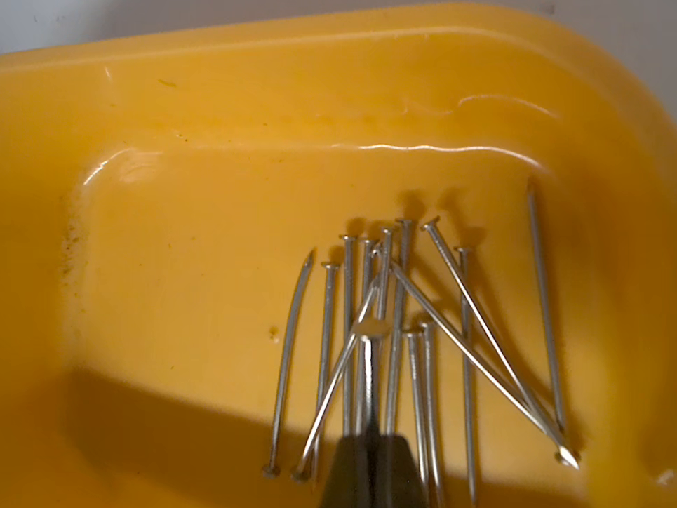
**Question:** Depth of the surface at (426, 273) from the viewer?
**Answer:** 152mm.

**Question:** Along the viewing direction, how far away is the storage box at (208, 53)?
**Answer:** 113mm.

**Question:** Which is farther out, the surface at (233, 322) or the single nail at (368, 358)?
**Answer:** The surface at (233, 322).

**Question:** How far is the single nail at (368, 358) located from the storage box at (208, 53)?
**Answer:** 98mm.

**Question:** For the surface at (228, 474) and the surface at (519, 180), whose distance to the camera is larger?
**Answer:** The surface at (228, 474).

**Question:** closest to cam between the surface at (612, 408) and the surface at (275, 260)?
**Answer:** The surface at (612, 408).

